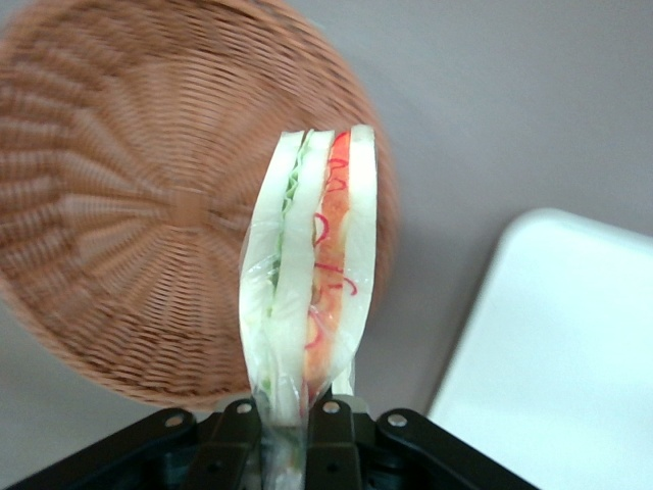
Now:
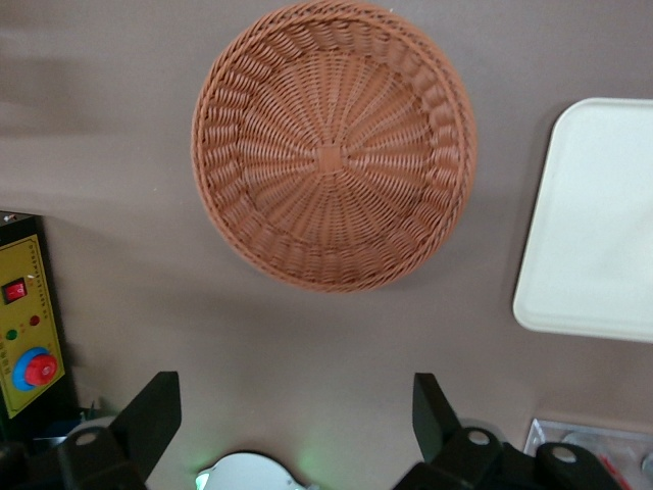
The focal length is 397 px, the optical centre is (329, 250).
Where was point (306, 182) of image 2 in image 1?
[153, 233]
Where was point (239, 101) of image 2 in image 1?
[69, 90]
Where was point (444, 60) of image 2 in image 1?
[364, 110]
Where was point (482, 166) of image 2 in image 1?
[400, 268]
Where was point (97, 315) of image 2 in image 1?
out of view
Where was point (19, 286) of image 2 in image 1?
out of view
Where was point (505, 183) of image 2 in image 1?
[427, 297]
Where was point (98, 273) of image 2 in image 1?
out of view
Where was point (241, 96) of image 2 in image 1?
[71, 87]
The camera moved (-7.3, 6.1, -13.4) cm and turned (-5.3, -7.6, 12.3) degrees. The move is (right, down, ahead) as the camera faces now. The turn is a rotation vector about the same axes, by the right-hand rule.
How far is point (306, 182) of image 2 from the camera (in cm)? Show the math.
Match in image 1: (153, 233)
Lens distortion: small
Corrected for the turn = (153, 233) rotated by (5.3, 7.6, -12.3) degrees = (209, 229)
Shift in x = 209 - 306 = -97 px
Pixels from centre = 209 - 329 = -120 px
Depth = (focal length * move right - pixels from centre * move ahead) / shift = (397 * (-7.3) - (-120) * (-13.4)) / (-97) = (-2898.1 - 1608) / (-97) = -4506.1 / (-97) = 46.5 cm
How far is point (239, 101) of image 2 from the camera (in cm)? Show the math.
Match in image 1: (69, 90)
Lens distortion: small
Corrected for the turn = (69, 90) rotated by (5.3, 7.6, -12.3) degrees = (101, 113)
Shift in x = 101 - 239 = -138 px
Pixels from centre = 101 - 329 = -228 px
Depth = (focal length * move right - pixels from centre * move ahead) / shift = (397 * (-7.3) - (-228) * (-13.4)) / (-138) = (-2898.1 - 3055.2) / (-138) = -5953.3 / (-138) = 43.1 cm
